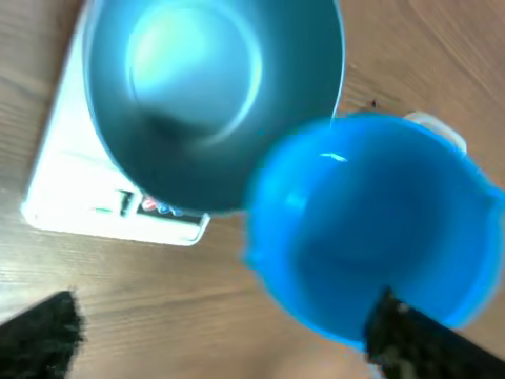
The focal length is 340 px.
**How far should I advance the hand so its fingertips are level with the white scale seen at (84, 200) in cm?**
16.1

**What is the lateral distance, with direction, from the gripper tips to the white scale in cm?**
left 11.2

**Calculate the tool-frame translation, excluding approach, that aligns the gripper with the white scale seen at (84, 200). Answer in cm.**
left 11.2, down 5.0

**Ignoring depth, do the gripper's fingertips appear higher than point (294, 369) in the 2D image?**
yes

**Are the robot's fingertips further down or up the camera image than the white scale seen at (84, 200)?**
down

